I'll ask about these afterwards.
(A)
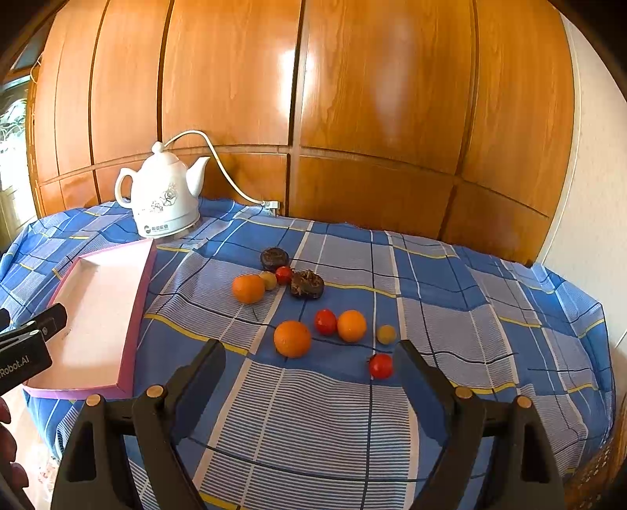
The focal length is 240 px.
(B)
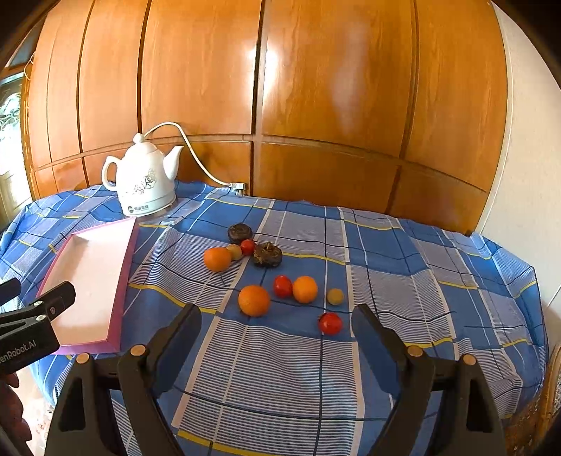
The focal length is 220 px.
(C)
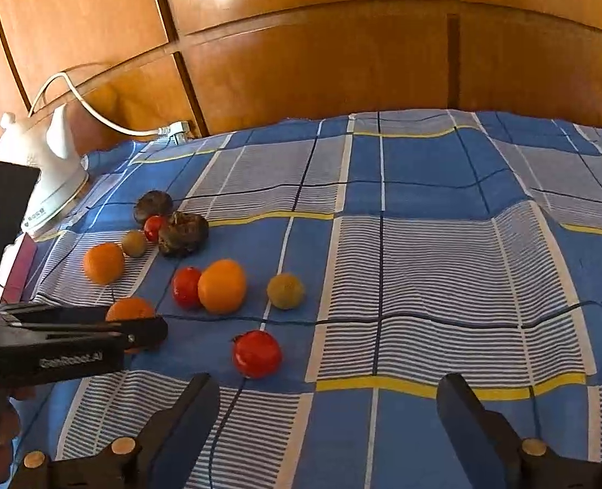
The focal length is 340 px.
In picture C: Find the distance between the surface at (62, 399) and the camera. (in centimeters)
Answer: 19.3 cm
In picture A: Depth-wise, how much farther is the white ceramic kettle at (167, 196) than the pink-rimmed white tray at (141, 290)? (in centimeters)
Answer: 10.7 cm
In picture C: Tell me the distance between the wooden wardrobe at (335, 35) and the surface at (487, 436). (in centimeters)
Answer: 47.2 cm
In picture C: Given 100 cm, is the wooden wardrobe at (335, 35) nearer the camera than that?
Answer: Yes
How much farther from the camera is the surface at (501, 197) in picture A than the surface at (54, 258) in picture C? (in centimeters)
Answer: 11.9 cm
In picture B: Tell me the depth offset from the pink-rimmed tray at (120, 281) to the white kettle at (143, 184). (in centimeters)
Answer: 16.1 cm
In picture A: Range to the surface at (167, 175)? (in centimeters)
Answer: 37.3 cm
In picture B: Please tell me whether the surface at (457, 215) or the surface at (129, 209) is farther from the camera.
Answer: The surface at (457, 215)
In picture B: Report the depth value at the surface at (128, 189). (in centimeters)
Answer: 38.7 cm
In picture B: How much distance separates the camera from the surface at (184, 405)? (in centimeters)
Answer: 14.0 cm
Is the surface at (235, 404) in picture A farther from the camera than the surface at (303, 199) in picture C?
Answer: No
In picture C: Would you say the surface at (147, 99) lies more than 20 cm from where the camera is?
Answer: Yes
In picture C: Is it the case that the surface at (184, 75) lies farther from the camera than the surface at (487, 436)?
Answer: Yes
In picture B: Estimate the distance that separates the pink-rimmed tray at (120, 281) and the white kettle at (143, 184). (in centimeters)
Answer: 24.5 cm
